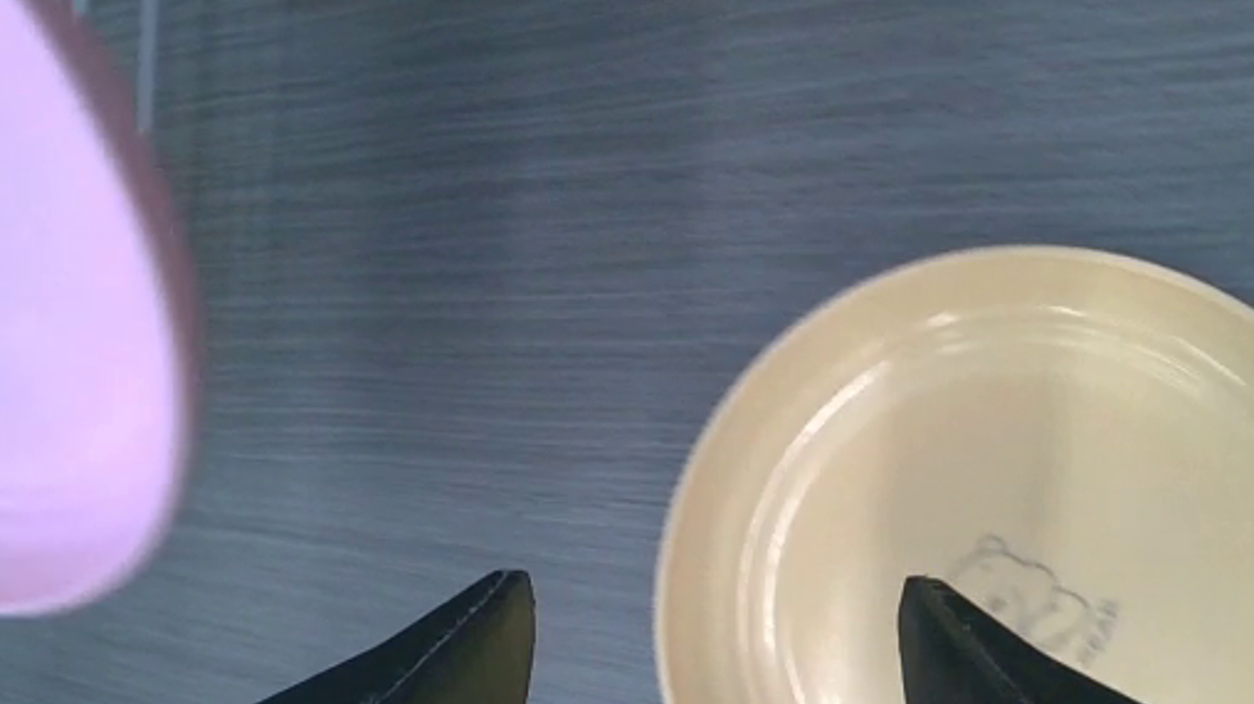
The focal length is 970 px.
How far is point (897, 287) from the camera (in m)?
0.259
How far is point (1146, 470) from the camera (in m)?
0.255
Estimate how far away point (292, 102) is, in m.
0.415
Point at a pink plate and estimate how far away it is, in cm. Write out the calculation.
Location: (65, 285)
Edges: (66, 6), (66, 606)
Span in pixels = 606 - 6 = 600 px
True span ≈ 11.8 cm
Depth = focal length · true span / span in pixels = 970 · 11.8 / 600 = 19.1 cm
